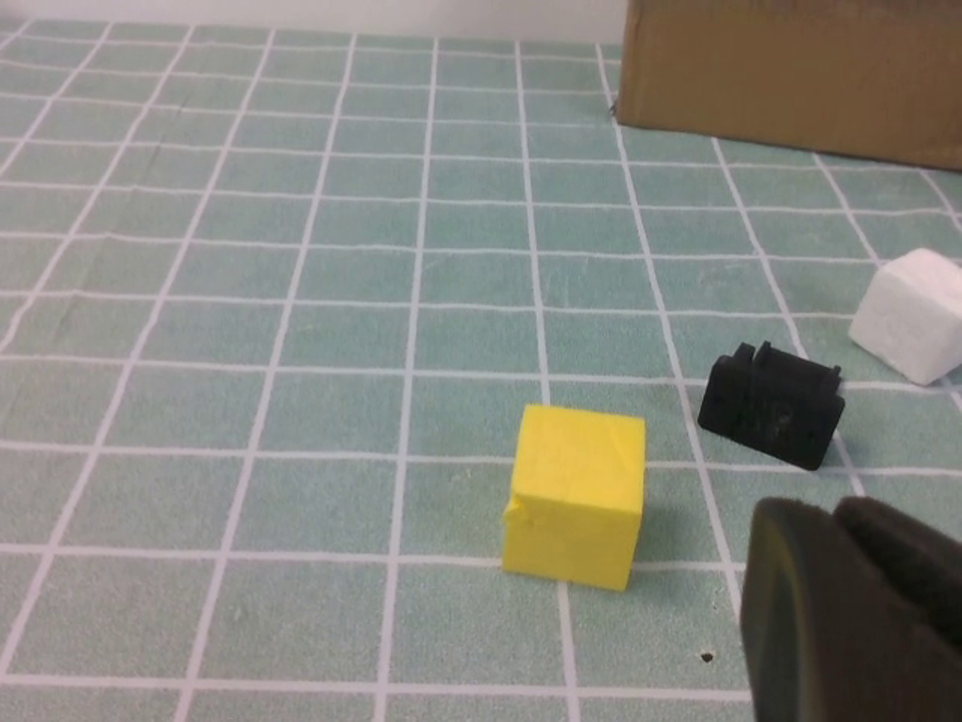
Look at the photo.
(1) Where along the depth axis is the yellow block near (576,497), counting from the camera? Reply in plain English.
Solution: Approximately 23.7 cm.
(2) Find the true width of the yellow block near (576,497). Reply in plain English.
Solution: The yellow block near (576,497): about 3.5 cm.
